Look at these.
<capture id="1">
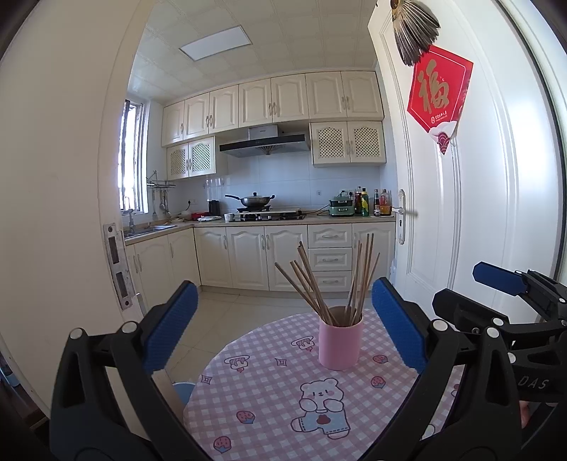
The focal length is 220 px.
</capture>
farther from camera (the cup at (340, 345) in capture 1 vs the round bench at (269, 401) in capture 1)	The cup
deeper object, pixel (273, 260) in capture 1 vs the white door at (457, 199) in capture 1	Pixel (273, 260) in capture 1
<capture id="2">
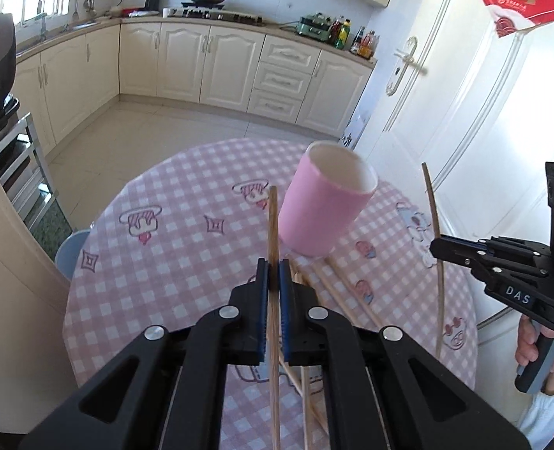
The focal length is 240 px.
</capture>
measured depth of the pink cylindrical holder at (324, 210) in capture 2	22.4 cm
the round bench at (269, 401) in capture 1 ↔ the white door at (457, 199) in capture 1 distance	69.2 cm
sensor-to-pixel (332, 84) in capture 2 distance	152.9 cm
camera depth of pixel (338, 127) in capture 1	204.8 cm
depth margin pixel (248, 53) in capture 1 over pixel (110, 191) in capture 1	129.3 cm
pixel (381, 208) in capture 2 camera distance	37.9 cm
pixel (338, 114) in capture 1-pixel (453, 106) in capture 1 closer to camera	Pixel (453, 106) in capture 1
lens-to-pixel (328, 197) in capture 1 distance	243.6 cm
